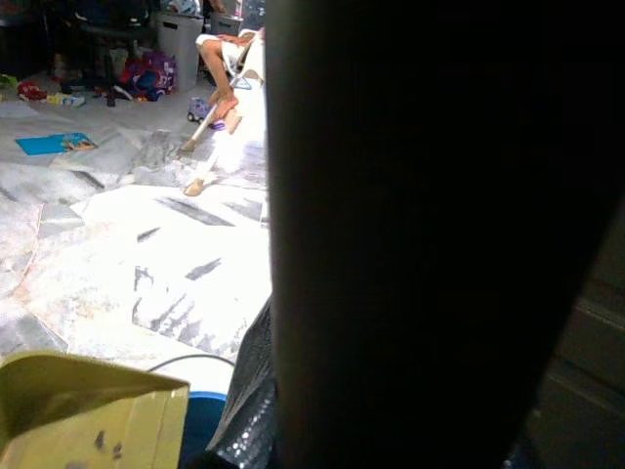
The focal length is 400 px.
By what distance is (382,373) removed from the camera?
0.06m

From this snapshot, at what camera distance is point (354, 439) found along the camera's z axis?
0.07 metres

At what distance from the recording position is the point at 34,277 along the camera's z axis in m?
1.14

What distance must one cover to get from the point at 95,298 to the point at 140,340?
0.697 ft

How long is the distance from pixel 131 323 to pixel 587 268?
115.5cm

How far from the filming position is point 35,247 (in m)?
1.24

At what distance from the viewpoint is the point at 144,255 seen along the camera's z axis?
1.29 m

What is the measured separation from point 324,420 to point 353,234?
0.03m

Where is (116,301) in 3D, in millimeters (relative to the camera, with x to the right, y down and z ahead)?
(-547, 202, 1113)

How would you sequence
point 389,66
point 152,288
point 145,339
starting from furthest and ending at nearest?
point 152,288
point 145,339
point 389,66

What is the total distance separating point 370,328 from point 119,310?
1.18 meters

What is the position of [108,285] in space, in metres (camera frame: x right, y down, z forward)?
(-0.592, 0.165, 1.158)

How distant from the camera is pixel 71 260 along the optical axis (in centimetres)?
122.4

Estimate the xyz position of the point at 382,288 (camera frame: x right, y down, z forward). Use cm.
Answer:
(1.0, 0.8, 5.7)

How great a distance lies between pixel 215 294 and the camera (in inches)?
47.17

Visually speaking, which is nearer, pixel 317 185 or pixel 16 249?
pixel 317 185

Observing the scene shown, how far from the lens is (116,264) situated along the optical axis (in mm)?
1243

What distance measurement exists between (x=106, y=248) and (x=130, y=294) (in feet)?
0.81

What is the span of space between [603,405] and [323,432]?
0.56 metres

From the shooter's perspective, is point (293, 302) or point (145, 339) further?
point (145, 339)

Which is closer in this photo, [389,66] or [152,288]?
[389,66]

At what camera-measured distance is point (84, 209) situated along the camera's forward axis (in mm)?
1455

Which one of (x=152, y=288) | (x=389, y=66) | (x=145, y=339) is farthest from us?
(x=152, y=288)
